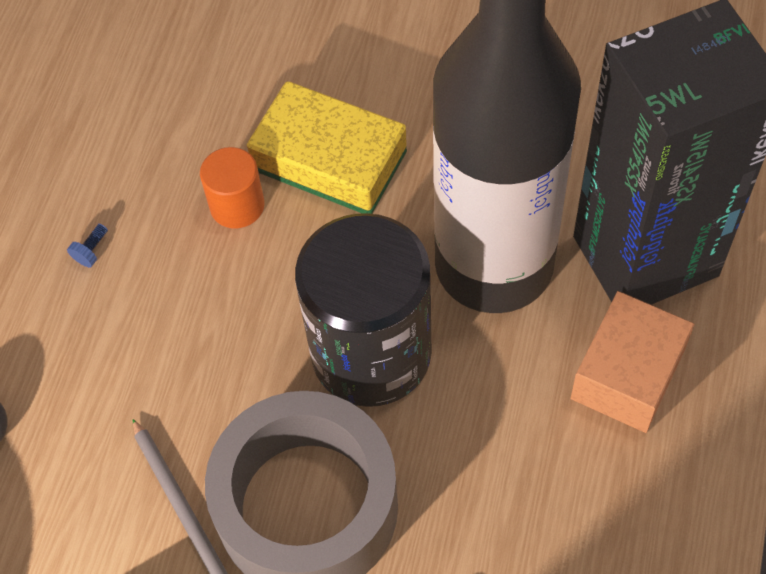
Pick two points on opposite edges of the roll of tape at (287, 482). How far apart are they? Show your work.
Real size ≈ 10.5 cm
Opposite edges: (205, 482), (395, 482)
Apparent size = 395 - 205 = 190 px
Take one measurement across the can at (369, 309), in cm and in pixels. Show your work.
Real size ≈ 7.1 cm
Opposite edges: (301, 312), (430, 307)
Apparent size = √((430 - 301)² + (312 - 307)²) = 129 px
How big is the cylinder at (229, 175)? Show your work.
Real size ≈ 5.2 cm
Opposite edges: (222, 148), (242, 227)
Apparent size = √((242 - 222)² + (227 - 148)²) = 81 px
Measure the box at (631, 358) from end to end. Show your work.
Real size ≈ 7.0 cm
Opposite edges: (605, 415), (655, 307)
Apparent size = √((655 - 605)² + (415 - 307)²) = 119 px
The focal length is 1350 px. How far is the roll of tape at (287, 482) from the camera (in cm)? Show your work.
Depth = focal length × real size / apparent size = 1350 × 10.5 / 190 = 74.6 cm
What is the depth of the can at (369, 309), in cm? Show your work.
Depth = focal length × real size / apparent size = 1350 × 7.1 / 129 = 74.3 cm
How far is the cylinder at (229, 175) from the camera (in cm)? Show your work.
Depth = focal length × real size / apparent size = 1350 × 5.2 / 81 = 86.7 cm
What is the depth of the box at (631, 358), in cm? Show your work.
Depth = focal length × real size / apparent size = 1350 × 7.0 / 119 = 79.4 cm
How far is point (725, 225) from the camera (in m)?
0.78
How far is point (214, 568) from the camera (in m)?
0.76
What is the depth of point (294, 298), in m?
0.85
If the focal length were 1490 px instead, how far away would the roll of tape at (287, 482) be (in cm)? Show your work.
Depth = focal length × real size / apparent size = 1490 × 10.5 / 190 = 82.3 cm
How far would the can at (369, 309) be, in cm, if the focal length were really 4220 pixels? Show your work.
Depth = focal length × real size / apparent size = 4220 × 7.1 / 129 = 232.3 cm
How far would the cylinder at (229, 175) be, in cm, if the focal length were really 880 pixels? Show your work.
Depth = focal length × real size / apparent size = 880 × 5.2 / 81 = 56.5 cm
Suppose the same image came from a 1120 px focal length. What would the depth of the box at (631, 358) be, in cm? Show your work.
Depth = focal length × real size / apparent size = 1120 × 7.0 / 119 = 65.9 cm
